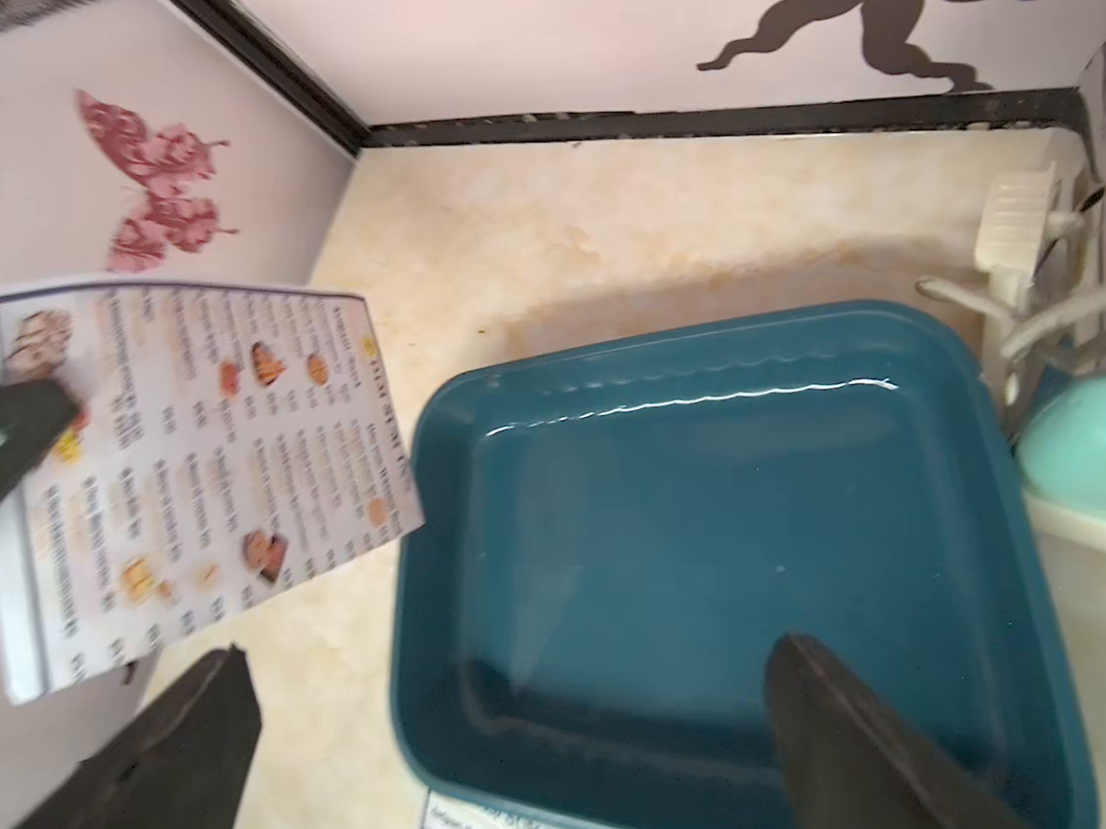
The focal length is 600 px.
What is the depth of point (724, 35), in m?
0.456
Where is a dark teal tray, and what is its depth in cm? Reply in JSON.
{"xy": [683, 494], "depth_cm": 40.7}
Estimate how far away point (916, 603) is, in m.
0.325
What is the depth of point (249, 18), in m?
0.644
